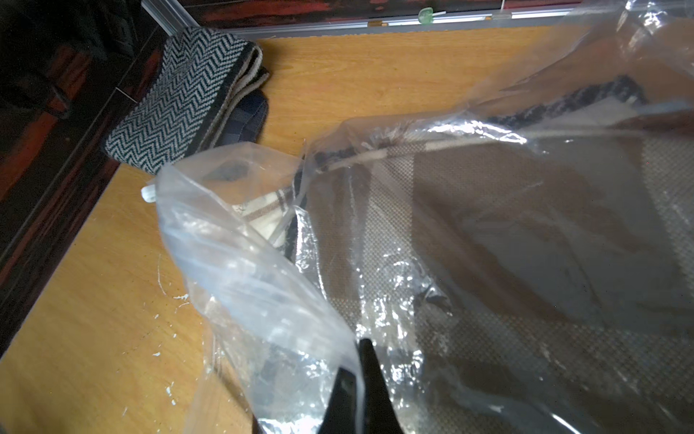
Q: Tell me how far into the scene the spot at 158,366 sits, measured from the camera. (in centimetres) Reply in plain English.
A: Looking through the camera, the spot at 158,366 is about 30.8cm away.
Q: Say the depth of the spot at 205,375. (in centimetres) Reply in plain English.
A: From the lens, the spot at 205,375 is about 28.4cm away.
Q: How far does the spot at 340,404 lie from the point of view of this shot in centimetres? Reply in plain English.
A: The camera sees the spot at 340,404 at a depth of 6.5cm.
Q: Distance of the spot at 376,415 from the lens in centimetres? Reply in plain English.
A: Seen from the camera, the spot at 376,415 lies at a depth of 6.2cm.
Q: quick q: the spot at 405,60 under 20cm from the cam?
A: no
Q: Let me check the distance from the spot at 376,415 to the spot at 158,366. (in centimetres) Reply in plain English.
A: The distance separating the spot at 376,415 and the spot at 158,366 is roughly 37.4cm.
